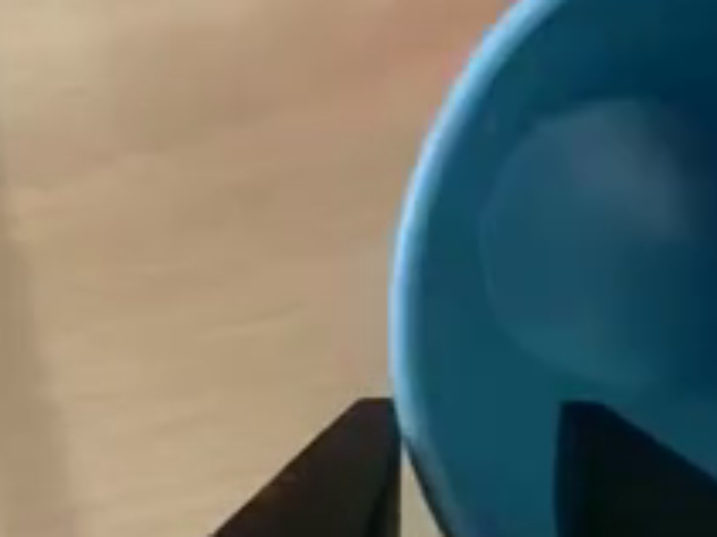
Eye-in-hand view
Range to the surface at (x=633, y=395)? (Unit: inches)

6.5 in

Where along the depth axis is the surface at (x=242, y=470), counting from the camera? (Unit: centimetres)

19.5 cm

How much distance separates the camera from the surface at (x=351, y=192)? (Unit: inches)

7.7 in

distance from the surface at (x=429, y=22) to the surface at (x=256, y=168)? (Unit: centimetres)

4.0 cm

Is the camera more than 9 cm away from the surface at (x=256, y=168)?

yep

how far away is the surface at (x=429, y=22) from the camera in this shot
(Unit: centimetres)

19.5 cm

